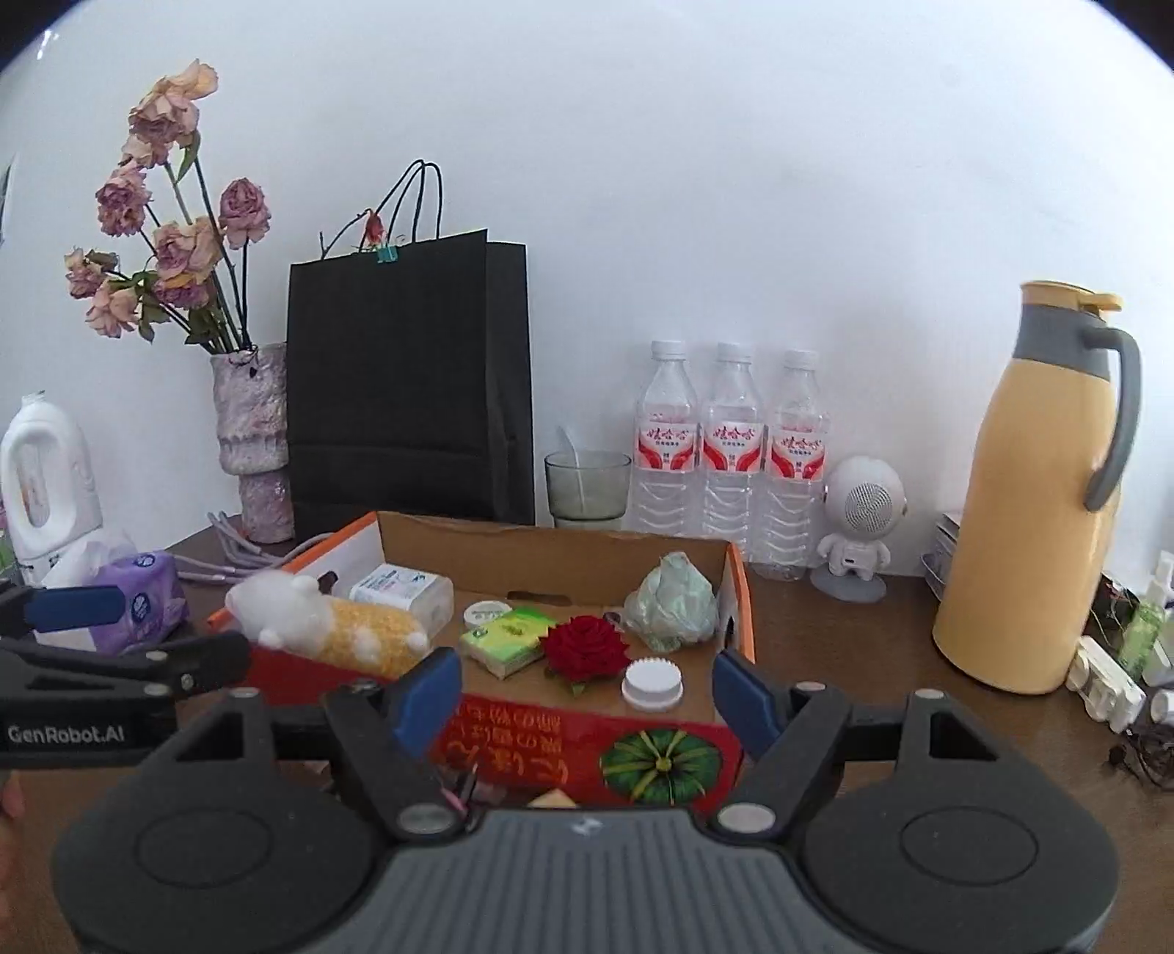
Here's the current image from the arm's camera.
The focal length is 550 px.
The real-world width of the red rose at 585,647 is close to 5.3 centimetres.
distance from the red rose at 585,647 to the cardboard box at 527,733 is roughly 11.3 centimetres
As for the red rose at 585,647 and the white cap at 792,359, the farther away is the white cap.
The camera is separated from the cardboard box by 24.5 centimetres.
